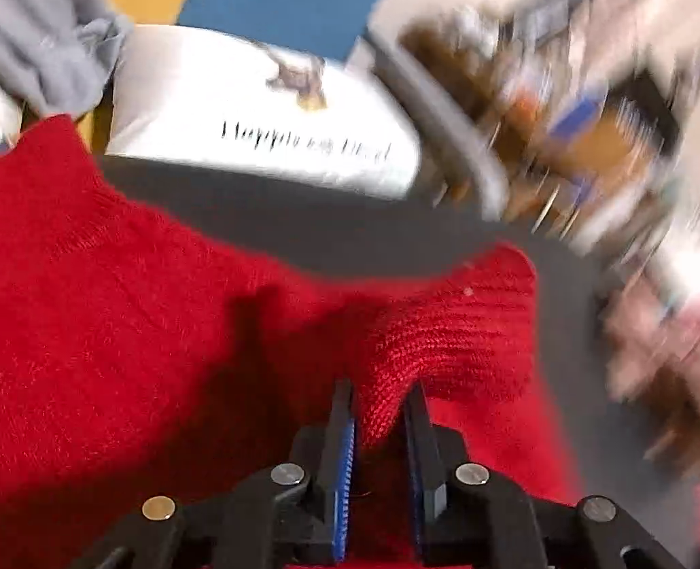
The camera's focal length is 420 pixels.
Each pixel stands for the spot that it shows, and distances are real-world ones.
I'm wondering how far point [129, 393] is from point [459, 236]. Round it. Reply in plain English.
My estimate is 35 centimetres.
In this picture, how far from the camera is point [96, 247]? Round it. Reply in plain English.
Point [96, 247] sits about 16 centimetres away.
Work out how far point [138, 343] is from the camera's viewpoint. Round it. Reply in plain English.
Around 15 centimetres.
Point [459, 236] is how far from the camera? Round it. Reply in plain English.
I'd estimate 42 centimetres.
